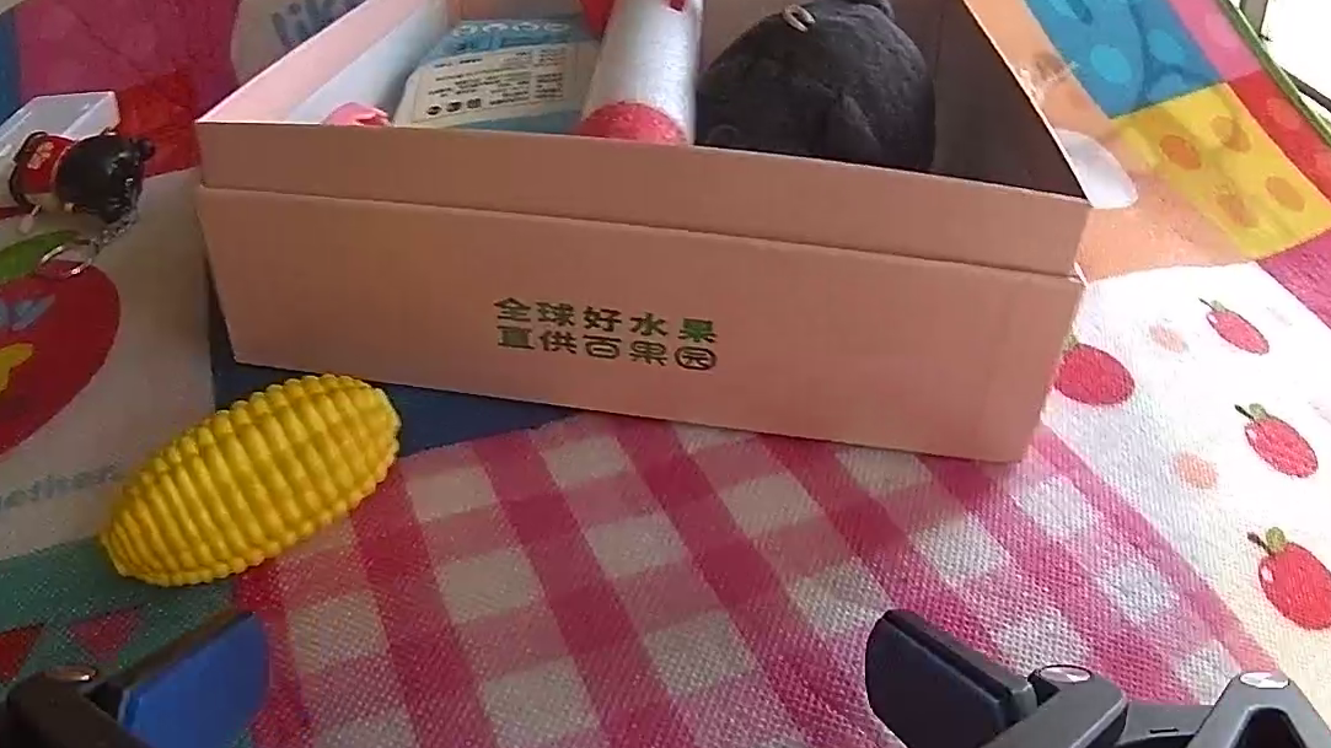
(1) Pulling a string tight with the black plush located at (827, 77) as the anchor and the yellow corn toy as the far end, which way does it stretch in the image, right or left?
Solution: left
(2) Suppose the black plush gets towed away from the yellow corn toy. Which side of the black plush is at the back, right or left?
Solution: left
